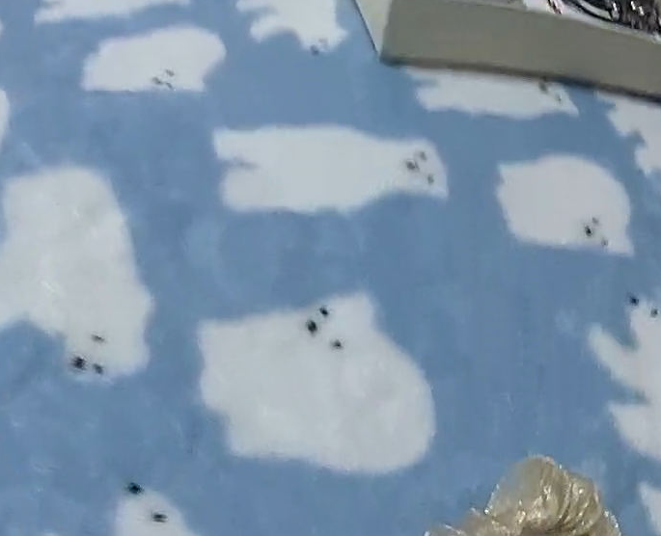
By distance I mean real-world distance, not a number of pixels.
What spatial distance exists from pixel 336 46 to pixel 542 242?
0.124 m

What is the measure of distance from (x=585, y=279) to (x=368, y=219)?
7.4 cm

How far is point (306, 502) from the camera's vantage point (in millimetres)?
130

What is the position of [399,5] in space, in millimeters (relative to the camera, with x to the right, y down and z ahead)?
(27, -106, 221)

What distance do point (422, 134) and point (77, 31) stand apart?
0.160 meters

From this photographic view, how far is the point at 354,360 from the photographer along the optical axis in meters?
0.155

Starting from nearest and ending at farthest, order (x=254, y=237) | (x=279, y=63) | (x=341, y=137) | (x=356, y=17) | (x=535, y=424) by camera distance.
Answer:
1. (x=535, y=424)
2. (x=254, y=237)
3. (x=341, y=137)
4. (x=279, y=63)
5. (x=356, y=17)

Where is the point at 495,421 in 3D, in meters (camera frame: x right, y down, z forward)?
(0.044, 0.039, 0.149)

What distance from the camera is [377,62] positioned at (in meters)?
0.244

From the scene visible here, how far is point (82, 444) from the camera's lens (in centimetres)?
13.1

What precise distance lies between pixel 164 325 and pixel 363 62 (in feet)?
0.482

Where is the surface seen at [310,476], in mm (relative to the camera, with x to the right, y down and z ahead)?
(-5, 49, 134)

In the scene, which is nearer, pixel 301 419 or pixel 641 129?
pixel 301 419

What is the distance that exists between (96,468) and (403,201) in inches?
4.82

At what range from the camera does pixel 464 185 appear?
20.2 cm

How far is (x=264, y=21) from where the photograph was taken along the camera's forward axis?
256mm

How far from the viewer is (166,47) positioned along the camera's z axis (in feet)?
0.775

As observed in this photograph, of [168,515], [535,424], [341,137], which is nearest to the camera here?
[168,515]

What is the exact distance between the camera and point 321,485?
133 mm

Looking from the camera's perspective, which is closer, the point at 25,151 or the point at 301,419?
the point at 301,419

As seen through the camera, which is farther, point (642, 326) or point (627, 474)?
point (642, 326)

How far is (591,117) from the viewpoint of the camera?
0.246m

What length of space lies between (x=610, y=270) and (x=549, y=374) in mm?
53
